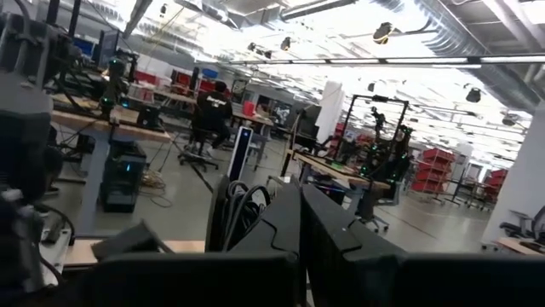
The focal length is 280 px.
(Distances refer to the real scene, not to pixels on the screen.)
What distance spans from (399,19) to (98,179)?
12.156 feet

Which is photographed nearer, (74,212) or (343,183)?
(74,212)

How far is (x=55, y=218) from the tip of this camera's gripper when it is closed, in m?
0.675

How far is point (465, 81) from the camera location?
480.9 cm

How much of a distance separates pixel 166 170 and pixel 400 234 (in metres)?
3.331

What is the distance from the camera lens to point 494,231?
14.303ft

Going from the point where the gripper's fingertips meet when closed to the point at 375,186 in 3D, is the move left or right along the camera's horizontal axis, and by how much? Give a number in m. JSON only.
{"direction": "right", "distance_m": 1.185}

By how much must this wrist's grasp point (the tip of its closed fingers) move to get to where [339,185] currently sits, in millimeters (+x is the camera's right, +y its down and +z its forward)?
(797, 392, 3158)

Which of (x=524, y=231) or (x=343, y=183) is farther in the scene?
(x=524, y=231)

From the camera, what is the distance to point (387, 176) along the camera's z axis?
3388mm

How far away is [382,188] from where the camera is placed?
3.207 m

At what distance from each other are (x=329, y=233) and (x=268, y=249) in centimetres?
1.7

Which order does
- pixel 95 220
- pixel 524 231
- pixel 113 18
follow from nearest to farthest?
1. pixel 95 220
2. pixel 524 231
3. pixel 113 18

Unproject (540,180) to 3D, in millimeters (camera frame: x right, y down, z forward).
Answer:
(3994, 438, 4029)

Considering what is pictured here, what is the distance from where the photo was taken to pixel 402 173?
11.475 ft

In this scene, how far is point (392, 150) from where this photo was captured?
10.967 ft

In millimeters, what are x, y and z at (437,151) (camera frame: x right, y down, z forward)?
(3324, 8, 5456)

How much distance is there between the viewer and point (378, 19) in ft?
12.178

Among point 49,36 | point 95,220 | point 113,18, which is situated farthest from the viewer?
point 113,18

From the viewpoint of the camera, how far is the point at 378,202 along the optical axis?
3.403 meters

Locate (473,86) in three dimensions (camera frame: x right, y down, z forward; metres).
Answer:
(3.583, -1.144, 4.819)

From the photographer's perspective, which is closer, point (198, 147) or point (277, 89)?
point (198, 147)

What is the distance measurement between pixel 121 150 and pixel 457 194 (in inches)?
230.57

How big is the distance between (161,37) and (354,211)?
4.315m

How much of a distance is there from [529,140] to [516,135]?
632 millimetres

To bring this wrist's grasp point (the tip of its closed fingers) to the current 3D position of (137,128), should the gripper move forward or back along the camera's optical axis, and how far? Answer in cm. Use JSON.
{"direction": "forward", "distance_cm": 174.3}

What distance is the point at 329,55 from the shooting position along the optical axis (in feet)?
16.376
